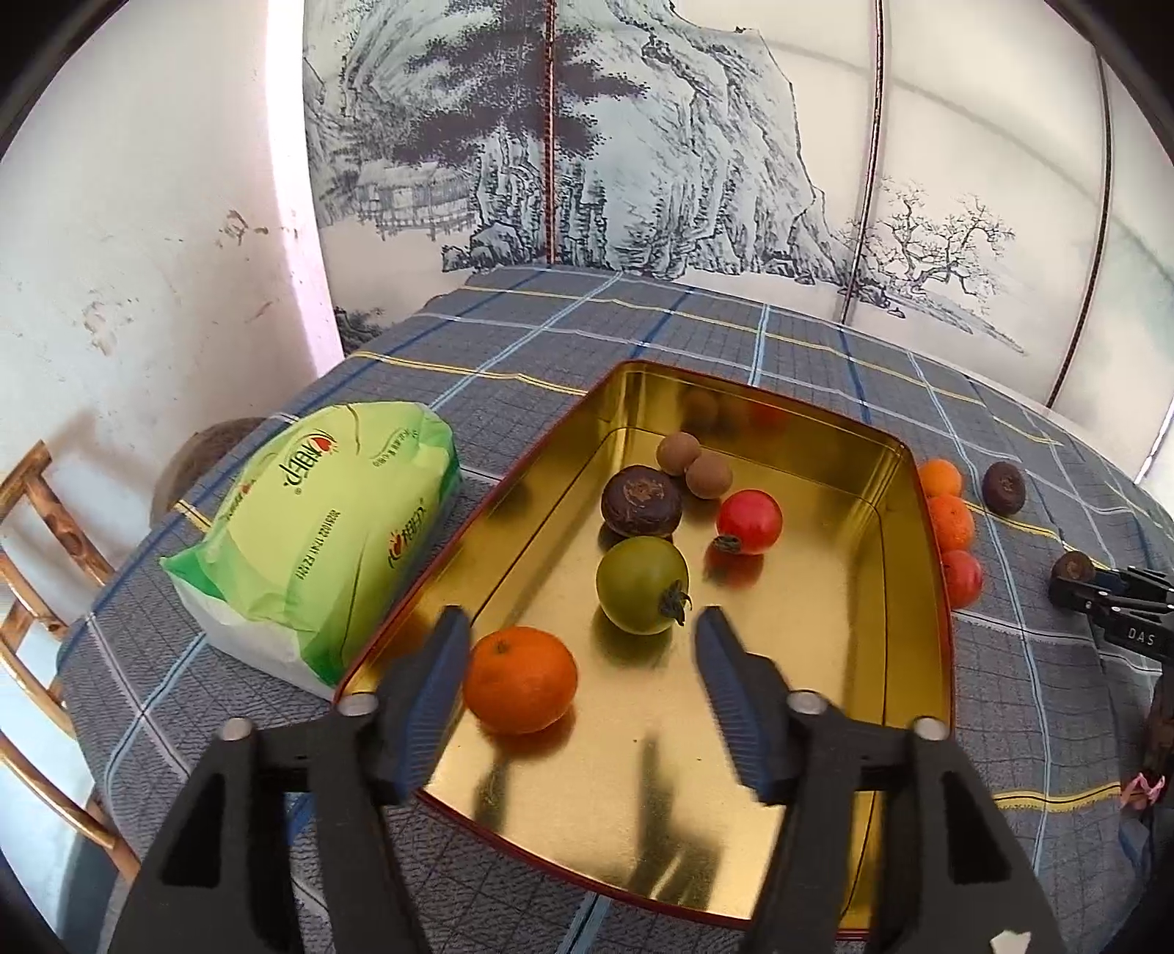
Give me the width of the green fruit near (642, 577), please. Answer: 3.3 cm
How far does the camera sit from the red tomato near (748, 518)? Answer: 19.2 cm
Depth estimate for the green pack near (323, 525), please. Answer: 14.1 cm
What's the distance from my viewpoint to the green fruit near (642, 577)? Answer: 15.5 cm
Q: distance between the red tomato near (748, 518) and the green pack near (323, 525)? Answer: 17.2 cm
